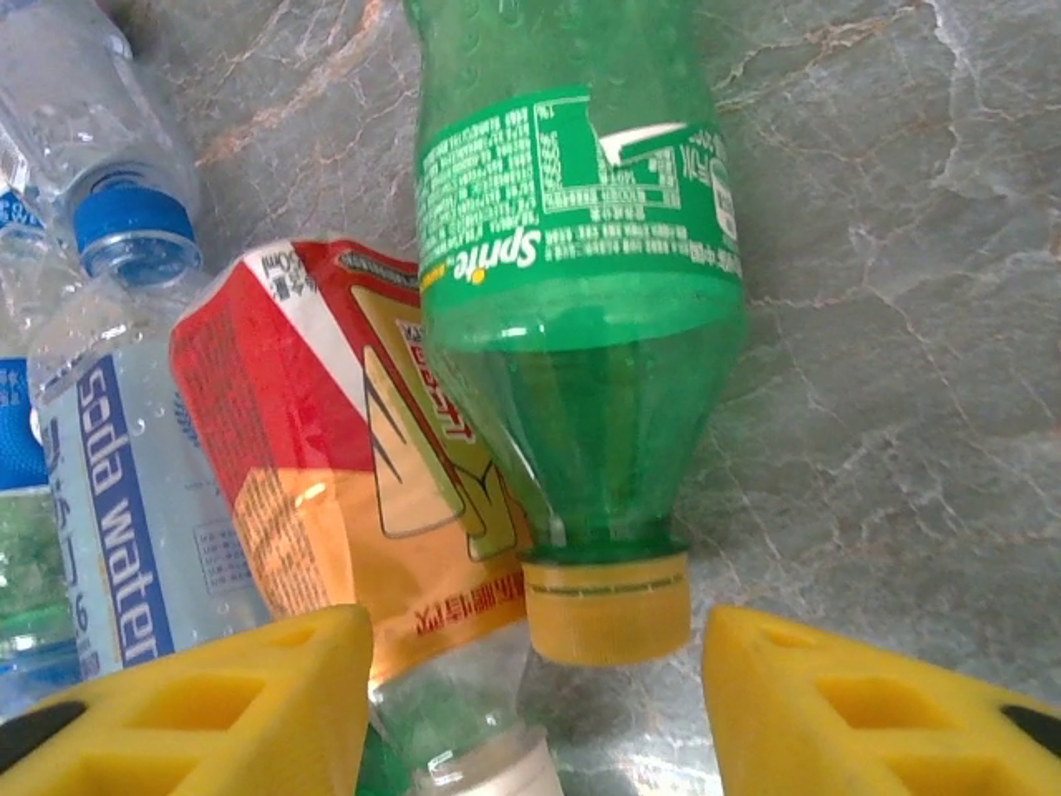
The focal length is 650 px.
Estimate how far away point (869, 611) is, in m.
0.127
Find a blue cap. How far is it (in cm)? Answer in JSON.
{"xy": [133, 232], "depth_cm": 19.2}
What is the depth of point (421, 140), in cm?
11.7
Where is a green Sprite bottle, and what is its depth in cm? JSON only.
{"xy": [572, 249], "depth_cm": 9.8}
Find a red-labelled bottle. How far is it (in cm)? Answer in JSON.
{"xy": [332, 431], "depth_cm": 12.4}
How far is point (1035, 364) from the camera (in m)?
0.118
